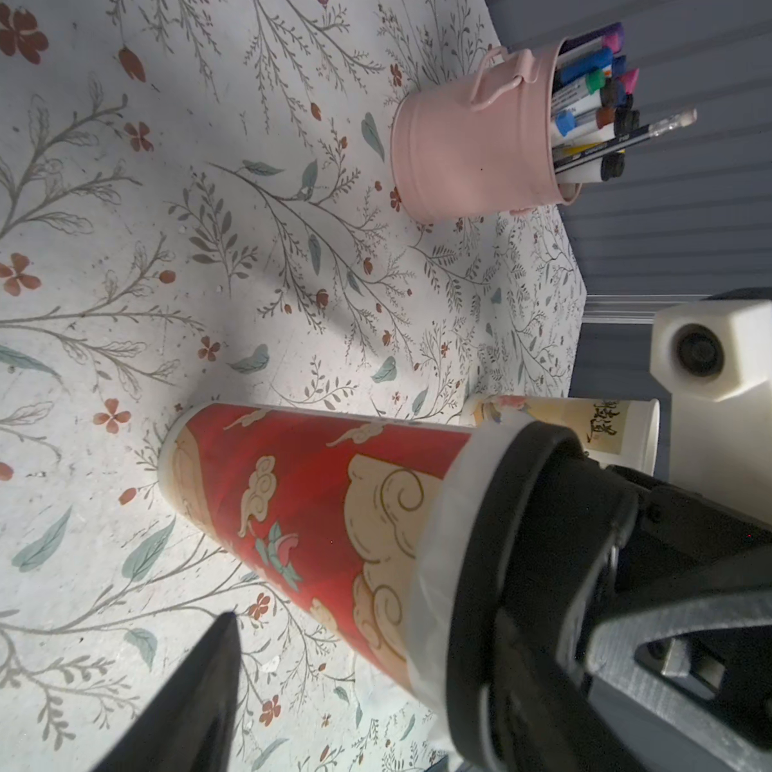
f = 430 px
The axial distance from the jaws to the pink pen holder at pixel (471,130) is 26 centimeters.
The up/down move of the end effector in its own frame that lines it up with the pink pen holder is 10 centimeters up.
For the fingers to line up with the pink pen holder, the hand should shift 7 centimeters to the right.
